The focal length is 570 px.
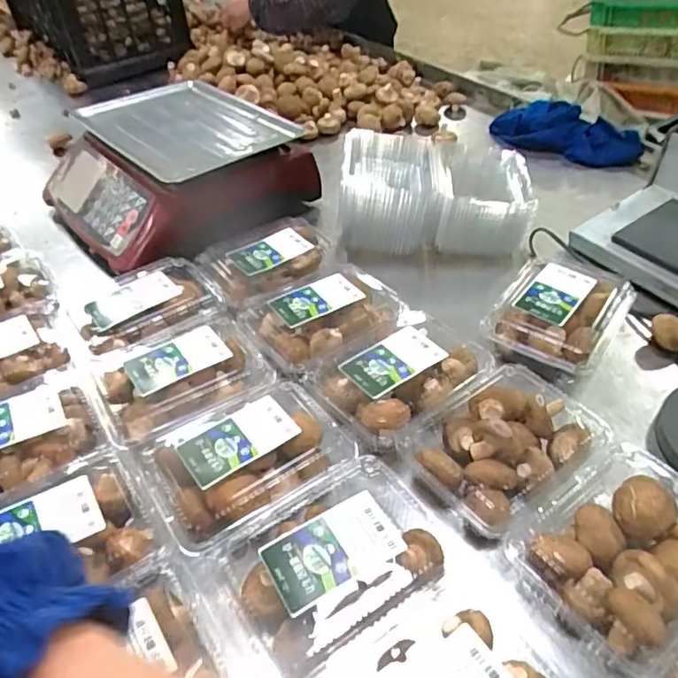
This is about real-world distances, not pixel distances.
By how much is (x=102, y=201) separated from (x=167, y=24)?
3.007 ft

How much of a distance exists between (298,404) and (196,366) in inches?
4.55

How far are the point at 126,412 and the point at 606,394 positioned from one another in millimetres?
514

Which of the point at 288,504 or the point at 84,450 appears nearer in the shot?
the point at 288,504

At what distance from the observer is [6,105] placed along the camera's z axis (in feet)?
4.575

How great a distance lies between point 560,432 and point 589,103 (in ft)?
5.404

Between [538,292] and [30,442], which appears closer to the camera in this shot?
[30,442]

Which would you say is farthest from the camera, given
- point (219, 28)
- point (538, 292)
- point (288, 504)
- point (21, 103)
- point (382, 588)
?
point (219, 28)

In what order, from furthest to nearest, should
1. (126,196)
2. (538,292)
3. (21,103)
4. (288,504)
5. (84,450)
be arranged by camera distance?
(21,103)
(126,196)
(538,292)
(84,450)
(288,504)

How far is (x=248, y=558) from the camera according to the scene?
46.4 centimetres

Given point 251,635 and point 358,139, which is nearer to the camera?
point 251,635

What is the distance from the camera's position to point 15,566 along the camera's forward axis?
0.872ft

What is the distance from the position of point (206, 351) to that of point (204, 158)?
1.175ft

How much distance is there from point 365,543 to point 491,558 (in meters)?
0.127

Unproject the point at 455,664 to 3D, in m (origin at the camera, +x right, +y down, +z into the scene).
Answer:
(0.076, 0.213, 0.374)

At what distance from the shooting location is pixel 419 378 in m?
0.569

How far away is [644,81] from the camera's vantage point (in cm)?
180.0

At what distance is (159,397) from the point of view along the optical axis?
57.2cm

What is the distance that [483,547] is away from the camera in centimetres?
49.9

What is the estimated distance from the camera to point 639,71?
1.797 meters

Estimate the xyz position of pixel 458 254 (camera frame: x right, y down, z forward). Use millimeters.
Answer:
(169, -120, 808)

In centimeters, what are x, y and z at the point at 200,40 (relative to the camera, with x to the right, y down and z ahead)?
(-38.4, -82.7, 157.9)

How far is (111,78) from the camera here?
4.788ft
